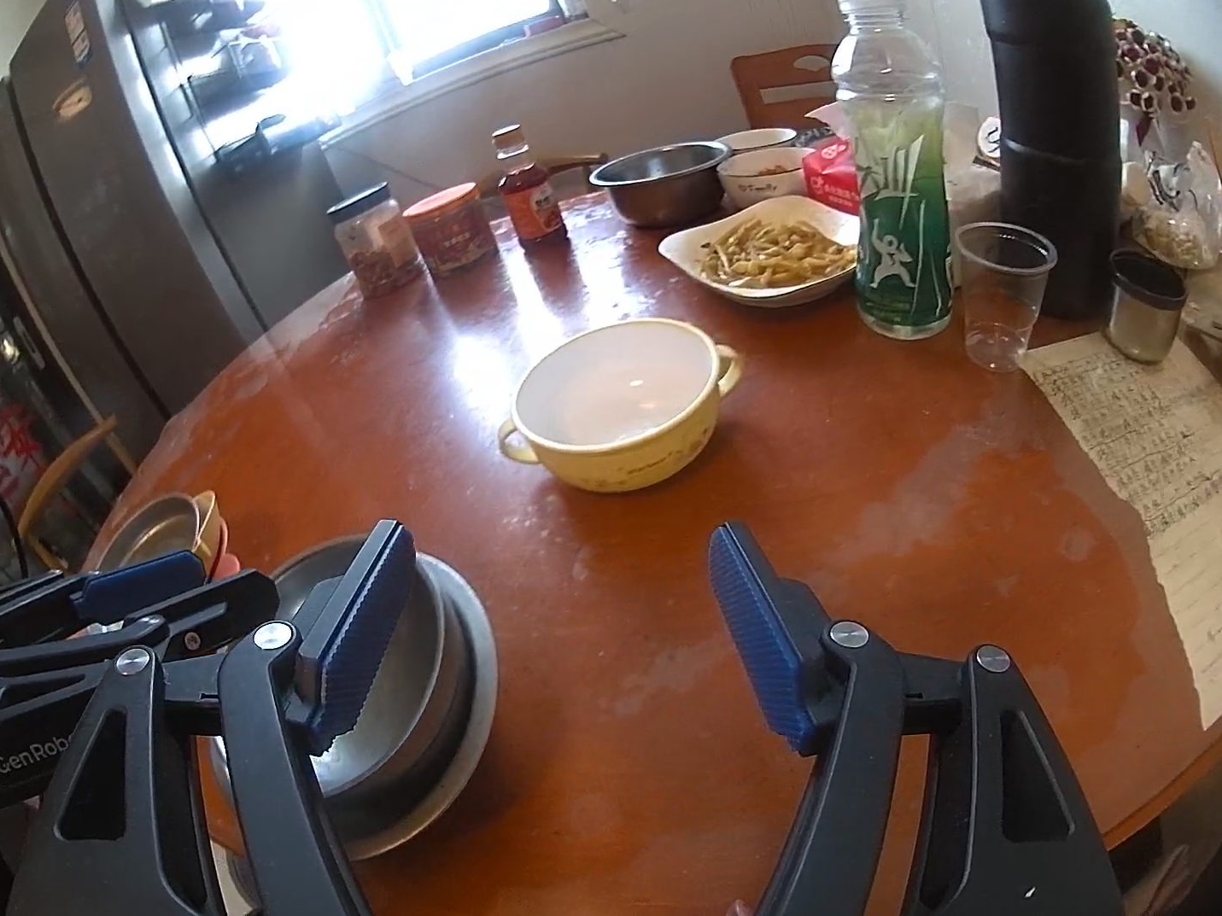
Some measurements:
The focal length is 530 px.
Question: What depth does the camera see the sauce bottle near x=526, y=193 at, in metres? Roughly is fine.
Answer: About 0.57 metres

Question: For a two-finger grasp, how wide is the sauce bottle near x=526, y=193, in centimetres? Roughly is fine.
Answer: About 6 centimetres

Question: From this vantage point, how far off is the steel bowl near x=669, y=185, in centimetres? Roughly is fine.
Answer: About 51 centimetres

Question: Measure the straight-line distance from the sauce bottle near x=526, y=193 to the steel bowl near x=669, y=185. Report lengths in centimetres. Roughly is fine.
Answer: About 16 centimetres

